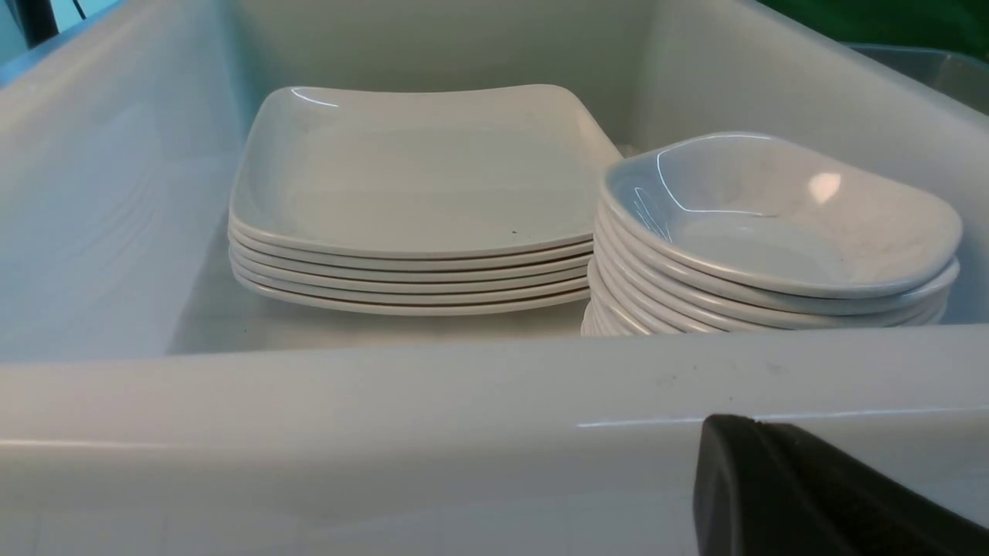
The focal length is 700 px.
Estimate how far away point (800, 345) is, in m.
0.137
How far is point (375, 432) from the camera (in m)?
0.117
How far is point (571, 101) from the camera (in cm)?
50.9
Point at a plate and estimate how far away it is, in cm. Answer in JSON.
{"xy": [767, 215], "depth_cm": 32.0}
